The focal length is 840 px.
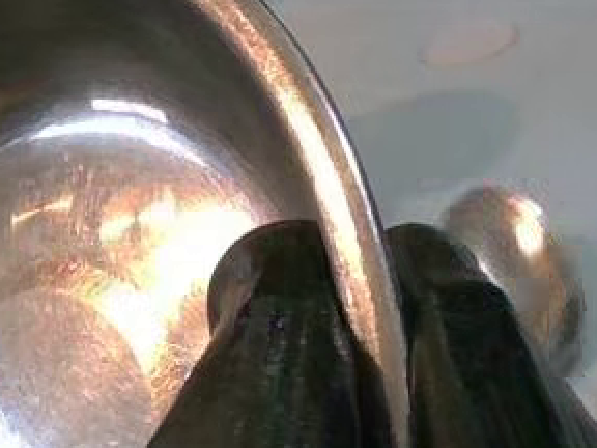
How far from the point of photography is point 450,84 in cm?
37.7

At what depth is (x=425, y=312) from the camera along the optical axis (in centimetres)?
7.4

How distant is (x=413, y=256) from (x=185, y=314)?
54 millimetres

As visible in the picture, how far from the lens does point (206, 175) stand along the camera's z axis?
5.26 inches

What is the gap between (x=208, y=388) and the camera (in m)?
0.07

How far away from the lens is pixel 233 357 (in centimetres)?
7.0

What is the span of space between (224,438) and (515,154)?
266mm

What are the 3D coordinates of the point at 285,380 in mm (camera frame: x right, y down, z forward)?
(-1, 12, 67)

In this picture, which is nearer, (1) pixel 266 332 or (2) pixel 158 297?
(1) pixel 266 332

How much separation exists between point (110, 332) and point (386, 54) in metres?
0.32

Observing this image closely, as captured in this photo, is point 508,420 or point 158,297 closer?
point 508,420

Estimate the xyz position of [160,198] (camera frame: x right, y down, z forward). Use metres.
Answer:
(-0.023, -0.004, 0.139)

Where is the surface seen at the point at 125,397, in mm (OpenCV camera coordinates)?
(-27, 27, 131)

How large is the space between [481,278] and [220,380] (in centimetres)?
2.7

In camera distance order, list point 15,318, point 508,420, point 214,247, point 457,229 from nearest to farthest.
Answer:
point 508,420, point 214,247, point 15,318, point 457,229

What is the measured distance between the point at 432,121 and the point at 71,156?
22.6cm

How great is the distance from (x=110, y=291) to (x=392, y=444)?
81mm

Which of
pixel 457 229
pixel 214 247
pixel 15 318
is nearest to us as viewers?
pixel 214 247

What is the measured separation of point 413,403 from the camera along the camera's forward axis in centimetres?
6.9

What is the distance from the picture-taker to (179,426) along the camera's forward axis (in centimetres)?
6.7

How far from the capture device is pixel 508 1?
433mm

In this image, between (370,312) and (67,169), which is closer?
(370,312)

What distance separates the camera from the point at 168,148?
139 millimetres
